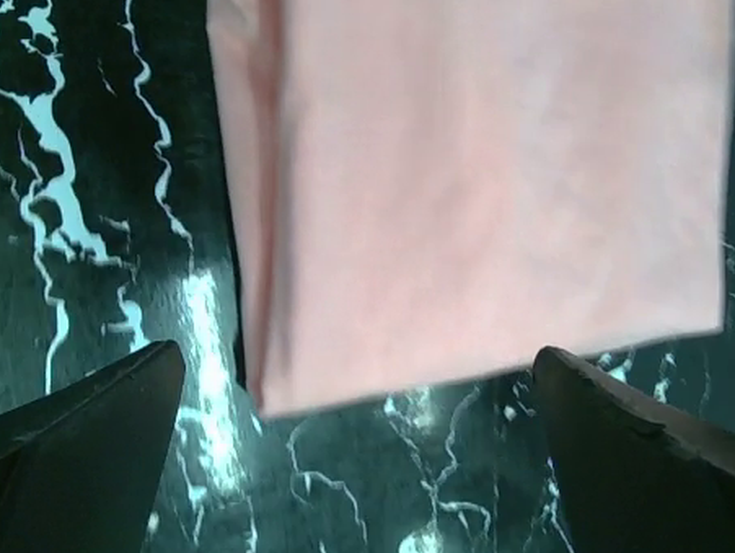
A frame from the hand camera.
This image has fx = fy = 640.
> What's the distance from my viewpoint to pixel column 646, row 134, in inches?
Approx. 11.8 in.
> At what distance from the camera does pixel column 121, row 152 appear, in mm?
Approx. 234 mm.
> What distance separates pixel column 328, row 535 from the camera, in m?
Approx. 0.311 m.
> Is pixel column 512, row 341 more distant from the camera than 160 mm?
Yes.
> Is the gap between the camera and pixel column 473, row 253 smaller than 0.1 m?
No.
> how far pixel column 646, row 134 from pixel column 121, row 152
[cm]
Approx. 23.3 cm.
